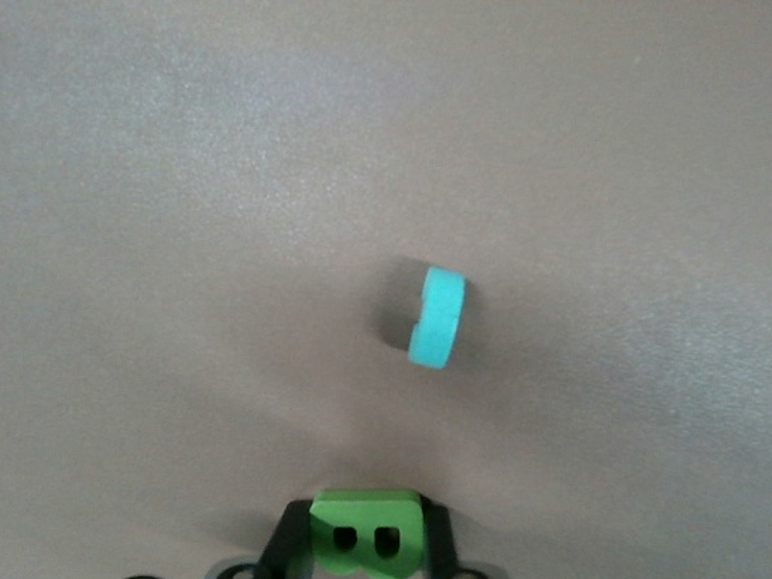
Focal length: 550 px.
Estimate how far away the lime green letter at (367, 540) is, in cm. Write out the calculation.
True span ≈ 2.2 cm
Endpoints: (367, 490), (367, 574)
Span in the image = 574 - 490 = 84 px
Distance from the camera = focal length × true span / span in the image = 550 × 2.2 / 84 = 14.4 cm
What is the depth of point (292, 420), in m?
0.151
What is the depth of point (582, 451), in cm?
15.2
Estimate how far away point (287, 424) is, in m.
0.152
